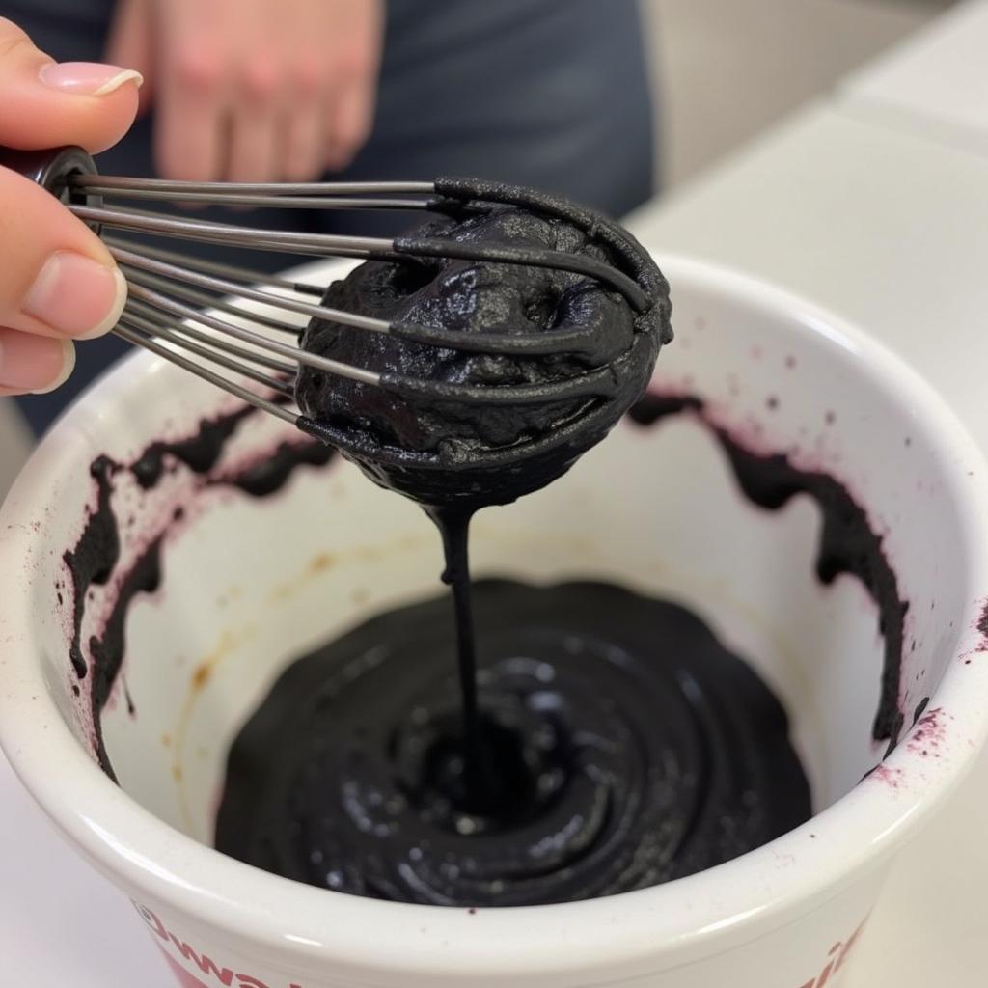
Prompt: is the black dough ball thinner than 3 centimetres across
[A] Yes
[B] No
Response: B

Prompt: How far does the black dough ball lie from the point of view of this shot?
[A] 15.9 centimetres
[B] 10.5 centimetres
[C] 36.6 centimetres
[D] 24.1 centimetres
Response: D

